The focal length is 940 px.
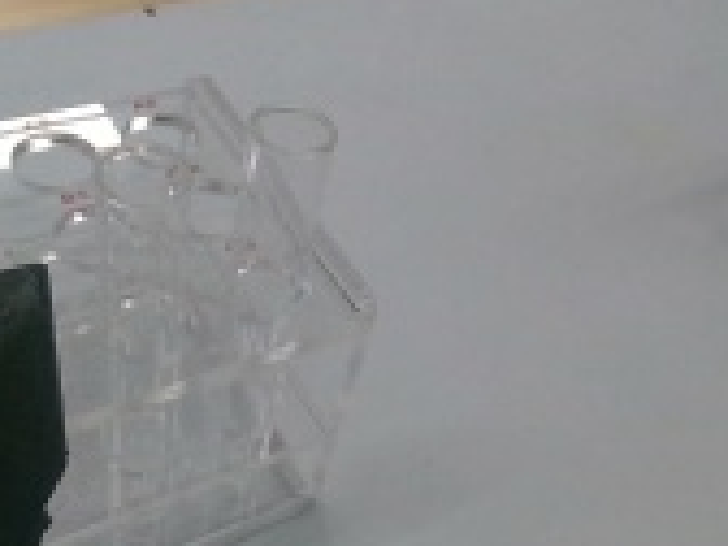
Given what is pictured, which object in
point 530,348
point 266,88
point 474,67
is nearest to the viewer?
point 530,348

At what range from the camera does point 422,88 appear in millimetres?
368

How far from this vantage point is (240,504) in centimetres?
22.1

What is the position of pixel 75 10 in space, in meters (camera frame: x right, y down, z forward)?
(-0.122, -0.110, 0.398)

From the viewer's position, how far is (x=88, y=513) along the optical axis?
0.190 meters

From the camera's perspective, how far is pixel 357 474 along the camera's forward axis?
9.47 inches

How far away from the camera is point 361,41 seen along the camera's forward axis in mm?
384

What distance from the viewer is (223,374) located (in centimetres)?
17.3

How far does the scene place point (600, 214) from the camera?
0.336m

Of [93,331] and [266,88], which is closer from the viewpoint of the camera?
[93,331]

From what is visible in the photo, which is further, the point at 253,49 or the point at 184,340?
the point at 253,49

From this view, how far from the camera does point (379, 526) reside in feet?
0.761

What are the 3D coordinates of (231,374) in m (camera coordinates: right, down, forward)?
(-0.024, 0.019, 0.174)

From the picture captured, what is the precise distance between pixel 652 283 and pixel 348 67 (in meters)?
0.143

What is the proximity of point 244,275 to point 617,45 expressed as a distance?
0.293 metres

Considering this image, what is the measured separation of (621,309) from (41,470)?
245 millimetres

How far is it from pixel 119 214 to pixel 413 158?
0.166 m

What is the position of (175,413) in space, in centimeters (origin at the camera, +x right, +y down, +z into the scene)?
(-3.7, 2.8, 18.5)

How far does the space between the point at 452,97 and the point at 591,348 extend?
0.127 meters

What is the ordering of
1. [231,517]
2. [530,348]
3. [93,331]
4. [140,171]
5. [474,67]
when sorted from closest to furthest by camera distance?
[93,331] < [140,171] < [231,517] < [530,348] < [474,67]

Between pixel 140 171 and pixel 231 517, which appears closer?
pixel 140 171

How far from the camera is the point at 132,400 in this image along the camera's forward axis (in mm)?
163
